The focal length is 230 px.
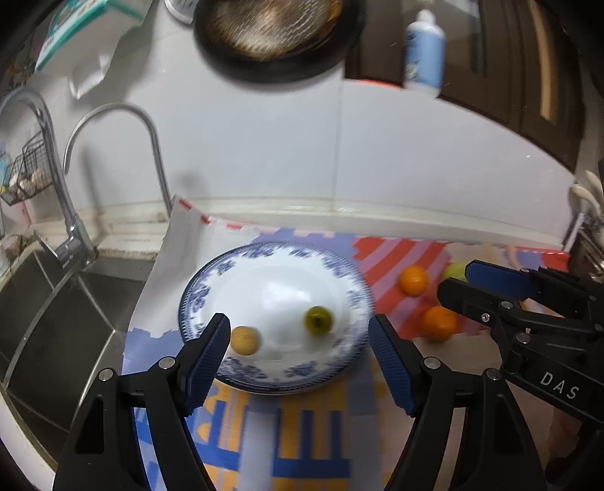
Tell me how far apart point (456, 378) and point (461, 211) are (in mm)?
390

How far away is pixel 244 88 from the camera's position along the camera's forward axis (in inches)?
9.84

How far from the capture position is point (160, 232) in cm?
37.8

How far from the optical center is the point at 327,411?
166 mm

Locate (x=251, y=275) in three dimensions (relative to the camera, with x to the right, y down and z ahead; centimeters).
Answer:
(-6.2, 2.4, 29.6)

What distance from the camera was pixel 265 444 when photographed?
14.0cm

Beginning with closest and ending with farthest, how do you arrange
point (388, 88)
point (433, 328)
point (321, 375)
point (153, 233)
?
point (321, 375) < point (433, 328) < point (388, 88) < point (153, 233)

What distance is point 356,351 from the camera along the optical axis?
0.202 metres

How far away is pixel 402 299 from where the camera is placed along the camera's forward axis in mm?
270

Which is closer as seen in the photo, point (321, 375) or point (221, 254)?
point (321, 375)

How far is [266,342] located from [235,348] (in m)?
0.034

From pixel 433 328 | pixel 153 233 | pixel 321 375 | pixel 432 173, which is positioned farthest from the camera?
pixel 153 233

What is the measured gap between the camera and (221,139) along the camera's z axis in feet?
0.978

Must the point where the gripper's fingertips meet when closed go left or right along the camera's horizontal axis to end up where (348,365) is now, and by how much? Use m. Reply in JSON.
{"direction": "right", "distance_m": 0.045}

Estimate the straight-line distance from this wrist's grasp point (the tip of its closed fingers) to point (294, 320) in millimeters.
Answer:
117

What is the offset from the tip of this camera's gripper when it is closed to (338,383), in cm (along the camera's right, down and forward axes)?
(3.6, 8.1, 5.6)

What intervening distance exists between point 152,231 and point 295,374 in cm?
36.8

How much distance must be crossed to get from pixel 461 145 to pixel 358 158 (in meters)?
0.179

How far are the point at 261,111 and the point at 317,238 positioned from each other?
0.208 metres

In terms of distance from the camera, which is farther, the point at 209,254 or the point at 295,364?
the point at 209,254

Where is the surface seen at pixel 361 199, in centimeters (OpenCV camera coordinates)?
(9.8, -9.1, 34.8)

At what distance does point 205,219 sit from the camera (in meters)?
0.336

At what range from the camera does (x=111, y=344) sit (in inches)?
8.70

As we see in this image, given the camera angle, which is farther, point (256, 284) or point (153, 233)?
point (153, 233)

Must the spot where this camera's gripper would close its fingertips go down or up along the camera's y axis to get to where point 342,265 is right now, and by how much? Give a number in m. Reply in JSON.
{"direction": "up", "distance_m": 0.024}

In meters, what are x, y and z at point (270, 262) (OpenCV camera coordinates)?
(-0.038, 0.008, 0.314)

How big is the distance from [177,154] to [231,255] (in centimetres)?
19.1
